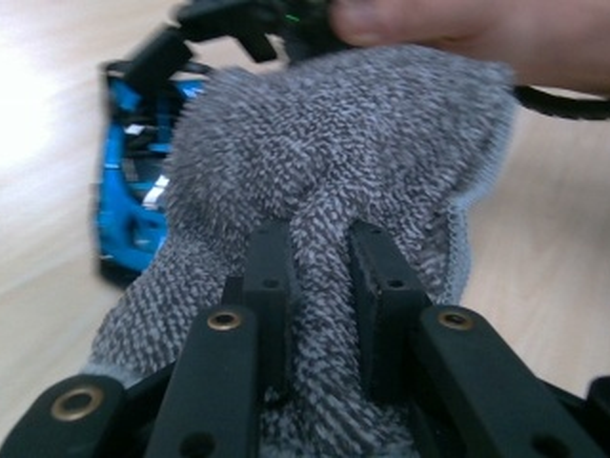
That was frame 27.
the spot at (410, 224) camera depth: 10.0 cm.
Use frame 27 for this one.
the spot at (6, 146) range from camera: 22.1 cm.
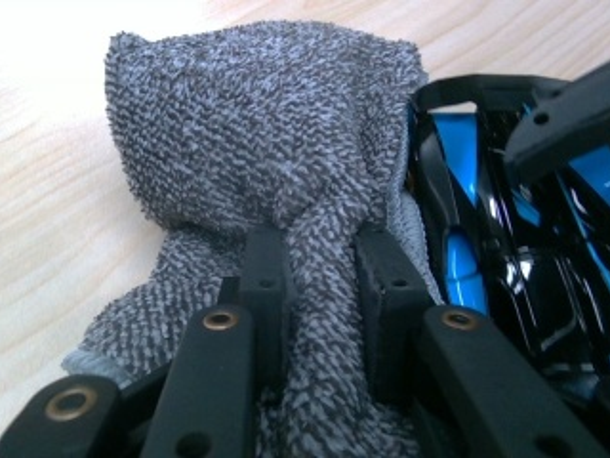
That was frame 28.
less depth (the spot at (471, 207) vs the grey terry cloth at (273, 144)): The grey terry cloth at (273, 144).
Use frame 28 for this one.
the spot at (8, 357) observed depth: 10.3 cm.
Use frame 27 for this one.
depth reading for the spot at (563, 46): 20.2 cm.
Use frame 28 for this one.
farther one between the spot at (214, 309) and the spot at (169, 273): The spot at (169, 273).
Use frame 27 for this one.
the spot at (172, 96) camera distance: 23.4 cm.
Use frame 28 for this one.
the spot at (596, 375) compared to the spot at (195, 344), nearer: The spot at (195, 344).
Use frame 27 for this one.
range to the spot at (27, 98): 25.1 cm.
